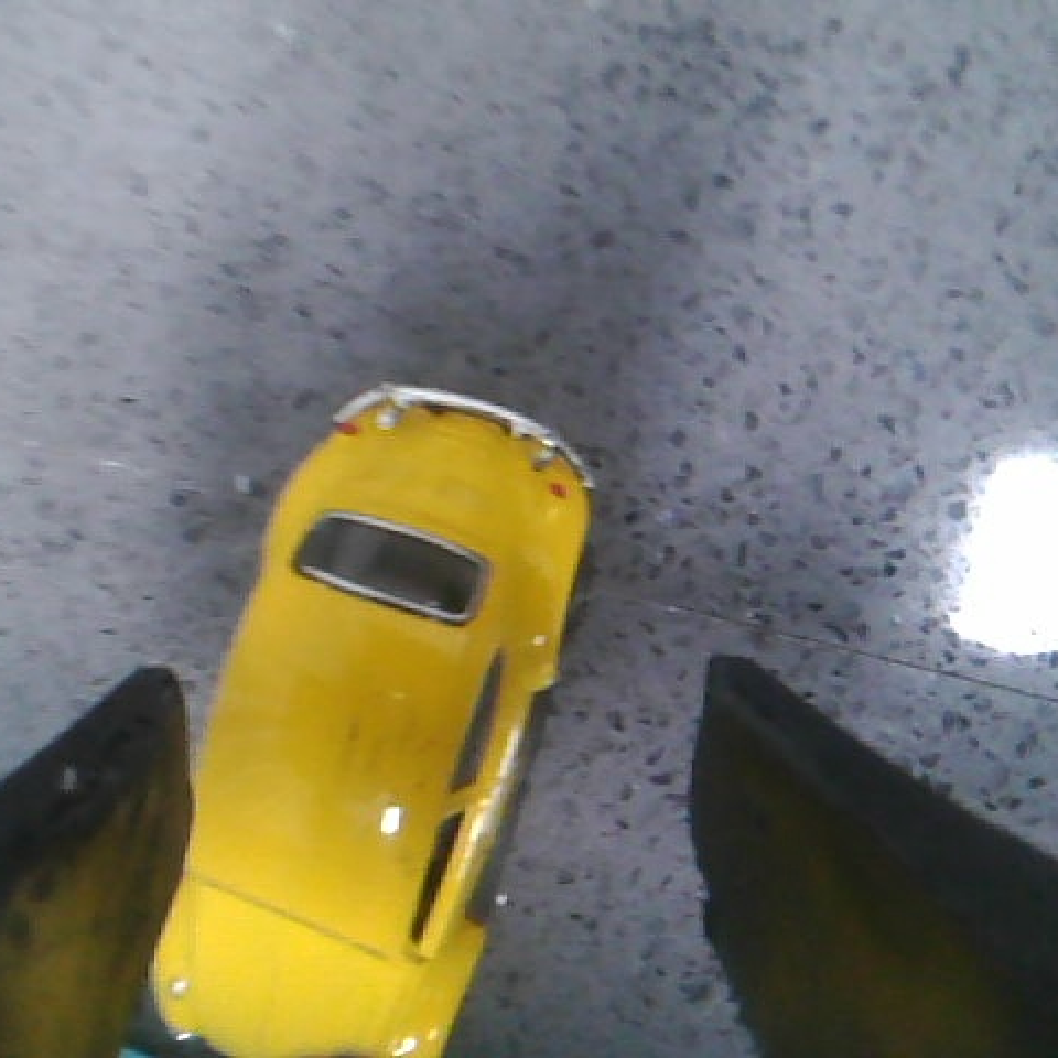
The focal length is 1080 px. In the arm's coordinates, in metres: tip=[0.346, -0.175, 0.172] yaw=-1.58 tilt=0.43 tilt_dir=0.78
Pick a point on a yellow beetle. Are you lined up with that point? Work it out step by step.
Yellow beetle: at (358, 765)
Where the gripper would land: (486, 730)
Offset right in the picture ≈ -0.015 m
Offset up in the picture ≈ -0.004 m
Picture right, in the arm's axes = (cos(yaw), sin(yaw)) = (cos(-1.58), sin(-1.58)) = (-0.009, -1.000)
Picture up, in the arm's axes = (-sin(yaw), cos(yaw)) = (1.000, -0.009)
Move = offset right × picture right + offset up × picture up = -0.015 × (-0.009, -1.000) + (-0.004) × (1.000, -0.009) = (-0.004, 0.015) m
Target = tip + move = (0.346, -0.175) + (-0.004, 0.015) = (0.342, -0.160) m
Distance to move = √((-0.004)² + 0.015²) = 0.016 m
Lined up (within 0.02 m)? 0.016 < 0.02, so yes
